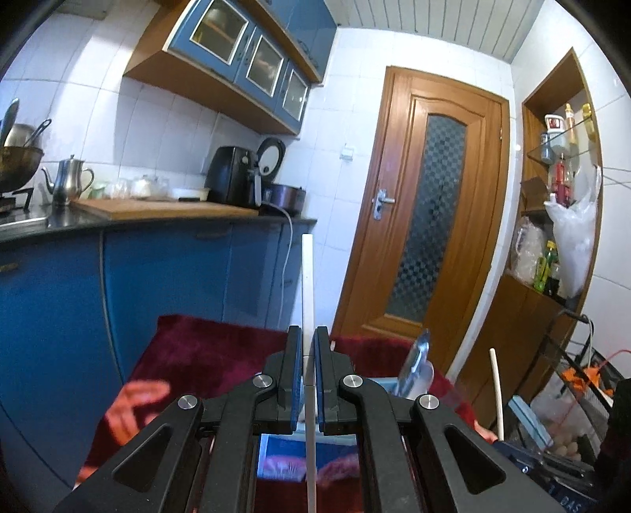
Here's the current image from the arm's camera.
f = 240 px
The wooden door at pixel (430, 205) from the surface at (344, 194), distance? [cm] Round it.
approximately 52 cm
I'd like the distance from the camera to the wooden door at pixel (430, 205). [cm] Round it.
approximately 124 cm
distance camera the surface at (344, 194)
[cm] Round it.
approximately 141 cm
